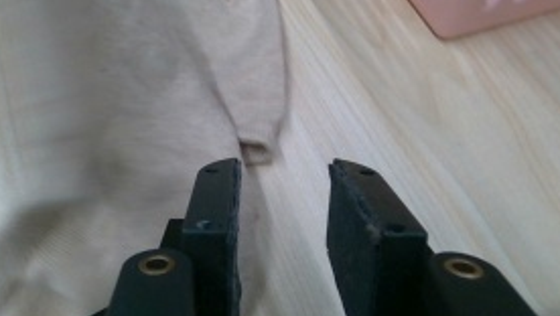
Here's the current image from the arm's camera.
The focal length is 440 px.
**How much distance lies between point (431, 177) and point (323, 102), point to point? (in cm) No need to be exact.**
about 5 cm

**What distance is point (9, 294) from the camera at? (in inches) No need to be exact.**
about 5 in

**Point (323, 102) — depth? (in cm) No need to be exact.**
about 18 cm

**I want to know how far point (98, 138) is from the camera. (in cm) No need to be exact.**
about 16 cm

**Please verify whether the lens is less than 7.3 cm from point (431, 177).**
nope

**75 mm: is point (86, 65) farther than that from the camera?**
yep

